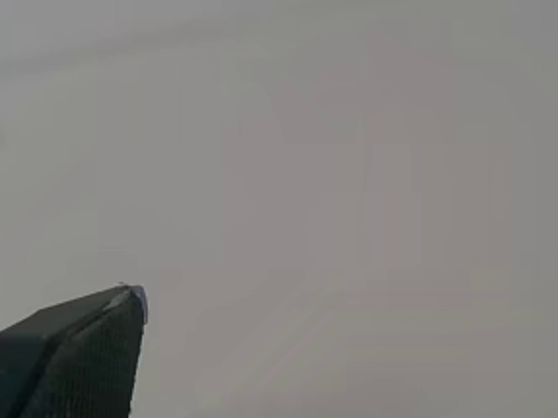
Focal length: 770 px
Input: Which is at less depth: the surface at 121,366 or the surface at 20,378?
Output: The surface at 20,378.
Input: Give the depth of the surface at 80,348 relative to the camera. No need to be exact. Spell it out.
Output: Eighty-one millimetres.
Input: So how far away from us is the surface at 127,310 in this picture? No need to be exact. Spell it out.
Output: Ninety-seven millimetres.
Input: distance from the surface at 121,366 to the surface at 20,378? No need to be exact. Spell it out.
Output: Twenty-four millimetres.
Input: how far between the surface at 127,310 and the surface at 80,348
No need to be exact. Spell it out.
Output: Sixteen millimetres.
